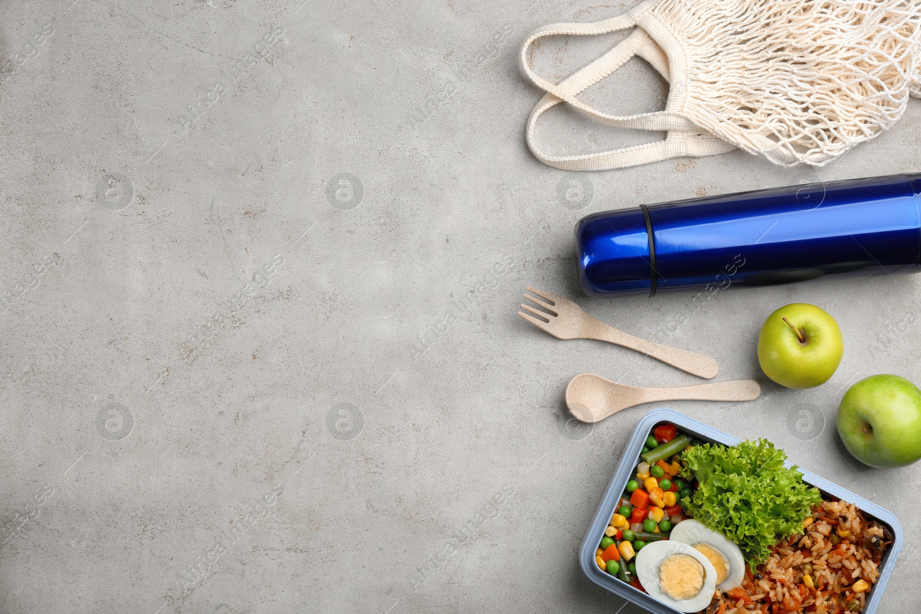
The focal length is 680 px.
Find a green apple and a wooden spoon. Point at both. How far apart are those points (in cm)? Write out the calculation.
Green apple: at (799, 346), depth ≈ 52.5 cm
Wooden spoon: at (621, 397), depth ≈ 55.8 cm
Difference in the image plane ≈ 13.7 cm
Depth difference = 55.8 − 52.5 = 3.3 cm
Total distance = √(difference in the image plane² + depth difference²) = √(13.7² + 3.3²) = 14.1 cm
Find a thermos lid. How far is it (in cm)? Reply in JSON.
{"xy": [615, 252], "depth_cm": 51.1}
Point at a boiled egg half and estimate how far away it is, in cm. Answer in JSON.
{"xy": [713, 552], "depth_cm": 50.5}
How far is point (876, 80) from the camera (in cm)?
54.9
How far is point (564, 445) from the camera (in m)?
0.56
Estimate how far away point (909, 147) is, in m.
0.58
